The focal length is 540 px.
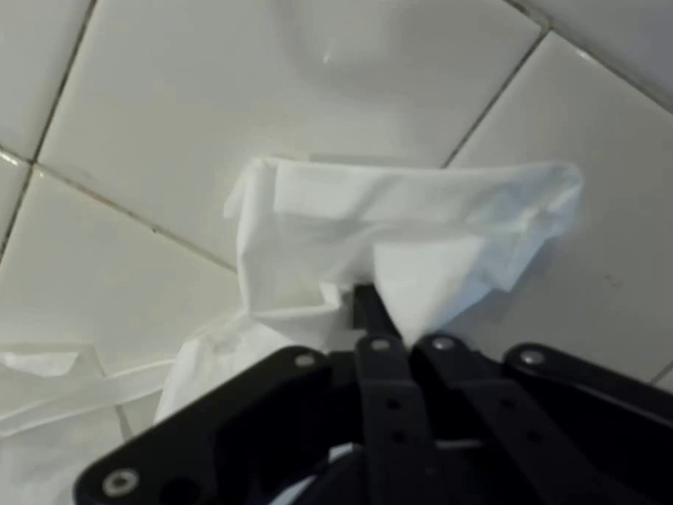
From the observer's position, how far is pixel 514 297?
186 millimetres

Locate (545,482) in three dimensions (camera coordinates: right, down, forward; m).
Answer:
(0.029, 0.032, 0.080)

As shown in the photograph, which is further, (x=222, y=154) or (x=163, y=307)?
(x=163, y=307)

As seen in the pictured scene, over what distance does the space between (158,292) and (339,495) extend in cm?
12.0

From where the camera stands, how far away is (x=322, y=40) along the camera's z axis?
0.150 metres

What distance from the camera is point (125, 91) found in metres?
0.155

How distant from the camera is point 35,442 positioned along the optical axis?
0.204 metres

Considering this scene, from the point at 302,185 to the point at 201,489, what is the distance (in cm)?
9.4

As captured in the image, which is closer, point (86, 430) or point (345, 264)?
point (345, 264)

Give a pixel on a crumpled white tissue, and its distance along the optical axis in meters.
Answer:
(343, 199), 0.157 meters

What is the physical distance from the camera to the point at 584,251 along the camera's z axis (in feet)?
0.587

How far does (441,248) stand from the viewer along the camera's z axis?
0.159 m

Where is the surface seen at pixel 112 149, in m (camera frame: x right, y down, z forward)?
(-0.069, -0.032, 0.163)

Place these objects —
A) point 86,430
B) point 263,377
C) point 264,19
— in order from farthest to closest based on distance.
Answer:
1. point 86,430
2. point 264,19
3. point 263,377

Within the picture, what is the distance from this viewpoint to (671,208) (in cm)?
17.3

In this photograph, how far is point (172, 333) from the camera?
19.2 cm

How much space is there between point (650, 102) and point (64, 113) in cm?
16.8

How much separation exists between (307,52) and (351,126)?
0.024 metres
